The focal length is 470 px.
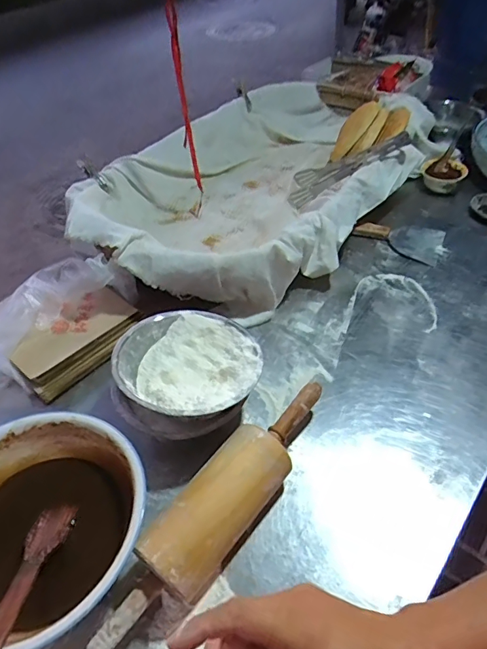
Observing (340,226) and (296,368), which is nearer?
(296,368)

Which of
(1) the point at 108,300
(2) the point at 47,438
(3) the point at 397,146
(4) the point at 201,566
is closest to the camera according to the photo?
(4) the point at 201,566

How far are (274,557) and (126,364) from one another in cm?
29.7

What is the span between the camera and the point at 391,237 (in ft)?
2.944

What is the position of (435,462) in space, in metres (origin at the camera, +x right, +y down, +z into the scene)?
(0.242, 0.174, 0.592)

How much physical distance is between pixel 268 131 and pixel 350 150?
0.711 ft

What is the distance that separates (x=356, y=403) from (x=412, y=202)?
516 millimetres

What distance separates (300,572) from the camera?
518 millimetres

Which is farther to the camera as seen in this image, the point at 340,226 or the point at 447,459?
the point at 340,226

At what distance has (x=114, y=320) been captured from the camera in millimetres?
760

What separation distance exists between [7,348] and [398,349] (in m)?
0.595

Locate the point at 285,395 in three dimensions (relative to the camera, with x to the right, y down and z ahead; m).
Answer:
(0.061, 0.103, 0.680)

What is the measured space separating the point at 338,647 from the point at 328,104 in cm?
113.4

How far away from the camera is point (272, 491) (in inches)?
20.73

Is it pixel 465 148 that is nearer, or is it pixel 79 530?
pixel 79 530

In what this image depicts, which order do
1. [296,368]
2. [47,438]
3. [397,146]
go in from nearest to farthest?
[47,438] → [296,368] → [397,146]

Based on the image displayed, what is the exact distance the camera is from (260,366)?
1.967ft

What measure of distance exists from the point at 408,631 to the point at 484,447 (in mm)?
372

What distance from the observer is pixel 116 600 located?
0.506 meters

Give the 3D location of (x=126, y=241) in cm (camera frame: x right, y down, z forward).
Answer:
(-17.8, -12.6, 71.1)

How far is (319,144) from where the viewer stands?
112.0 centimetres

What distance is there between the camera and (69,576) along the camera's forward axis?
568 mm

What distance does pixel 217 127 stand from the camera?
1102 mm
